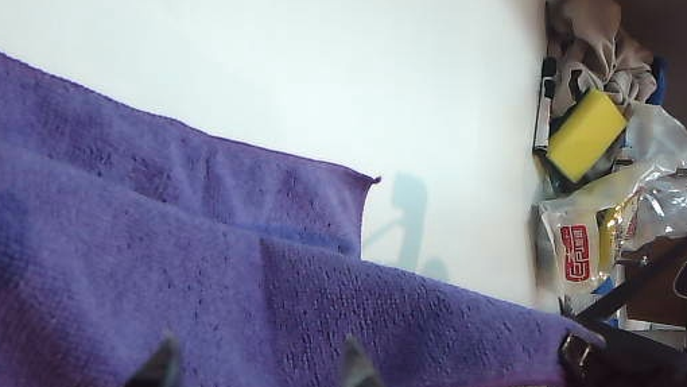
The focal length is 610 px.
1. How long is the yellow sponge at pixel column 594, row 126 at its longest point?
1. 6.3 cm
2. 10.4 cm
2.
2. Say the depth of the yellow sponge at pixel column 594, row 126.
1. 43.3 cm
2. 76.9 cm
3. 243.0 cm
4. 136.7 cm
2.
